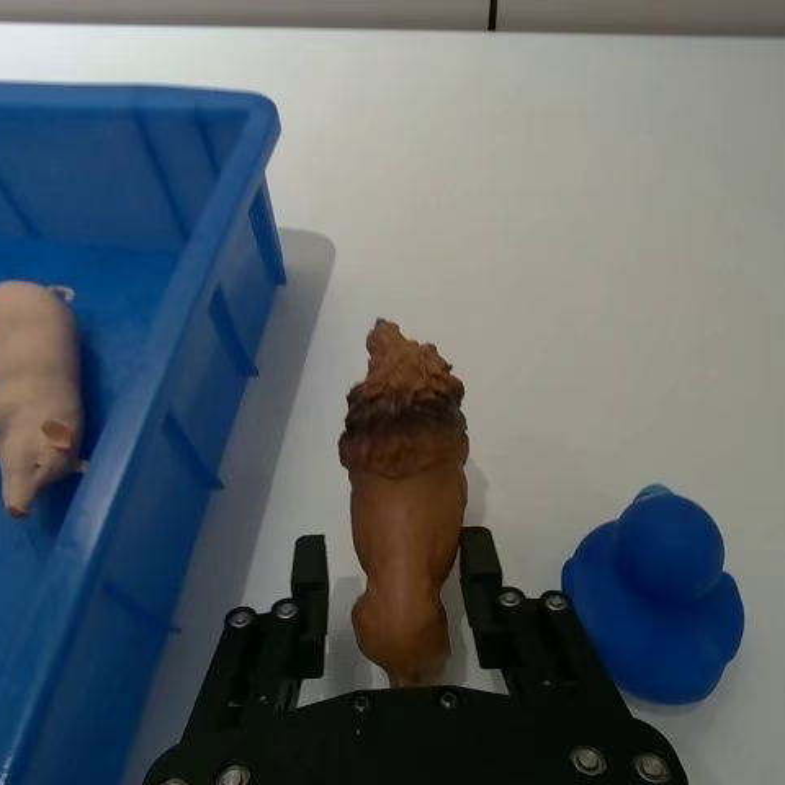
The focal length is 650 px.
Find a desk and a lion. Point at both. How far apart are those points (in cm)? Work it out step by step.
Desk: pixel (672, 246), depth ≈ 27.0 cm
Lion: pixel (406, 493), depth ≈ 16.4 cm
Difference in the image plane ≈ 14.6 cm
Depth difference = 27.0 - 16.4 = 10.6 cm
Distance = sqrt(difference in the image plane^2 + depth difference^2) = sqrt(14.6^2 + 10.6^2) = 18.0 cm
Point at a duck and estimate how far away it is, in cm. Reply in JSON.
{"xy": [656, 591], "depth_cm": 16.0}
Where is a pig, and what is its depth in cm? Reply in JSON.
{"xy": [20, 385], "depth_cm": 20.6}
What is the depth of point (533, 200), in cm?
29.1
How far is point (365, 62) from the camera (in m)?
0.356
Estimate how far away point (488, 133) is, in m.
0.318
